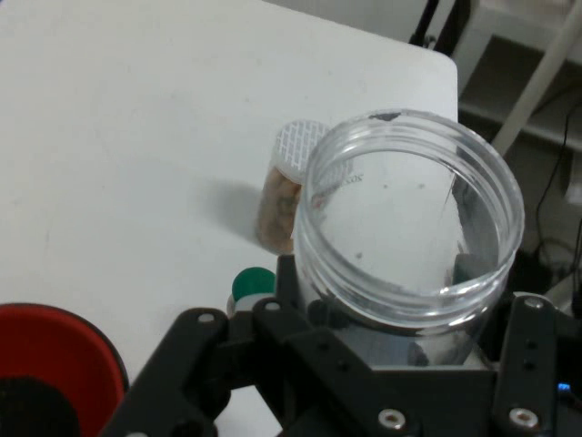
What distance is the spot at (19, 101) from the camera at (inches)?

23.1in

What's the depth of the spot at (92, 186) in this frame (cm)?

53.6cm

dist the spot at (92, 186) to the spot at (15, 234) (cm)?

8.3cm

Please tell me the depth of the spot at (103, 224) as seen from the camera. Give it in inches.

20.1in

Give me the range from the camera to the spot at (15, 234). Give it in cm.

48.7cm

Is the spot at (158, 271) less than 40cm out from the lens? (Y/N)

N

